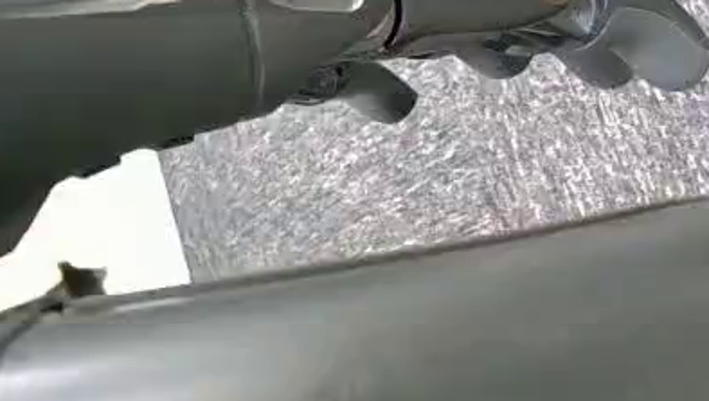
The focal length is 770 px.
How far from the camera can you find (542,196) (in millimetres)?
653

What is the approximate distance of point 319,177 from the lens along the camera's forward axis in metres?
0.88

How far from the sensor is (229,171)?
1.01 meters

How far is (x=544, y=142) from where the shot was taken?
647 mm

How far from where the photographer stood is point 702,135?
0.55 meters

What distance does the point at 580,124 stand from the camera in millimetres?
620
